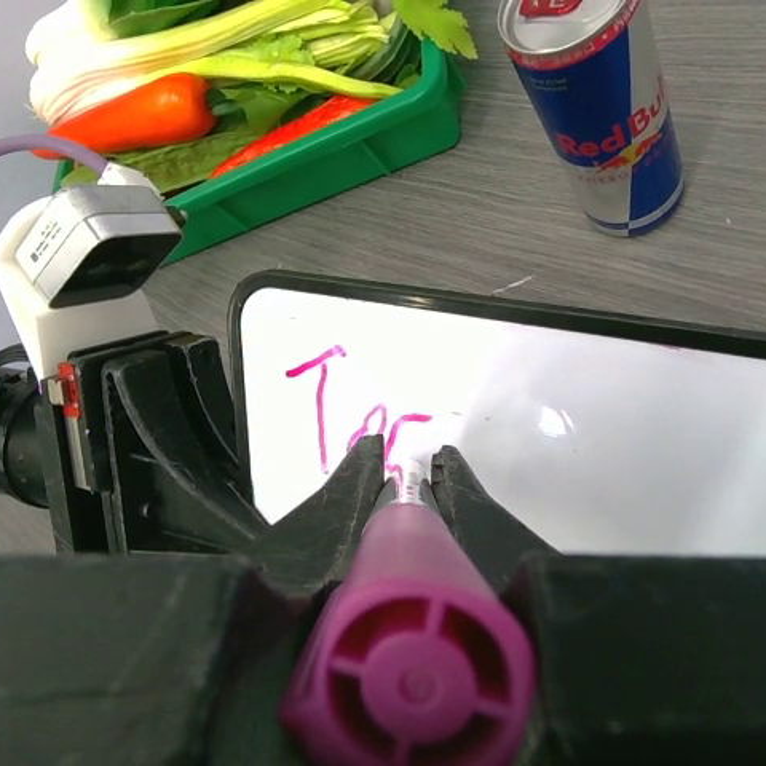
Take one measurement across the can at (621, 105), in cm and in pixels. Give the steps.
Actual size ~ 5.1 cm
Edges: (541, 124), (666, 96)
Size in pixels = sqrt((666 - 541)**2 + (124 - 96)**2) = 128 px
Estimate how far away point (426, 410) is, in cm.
19.1
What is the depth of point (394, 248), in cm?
40.1
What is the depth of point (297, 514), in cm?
9.8
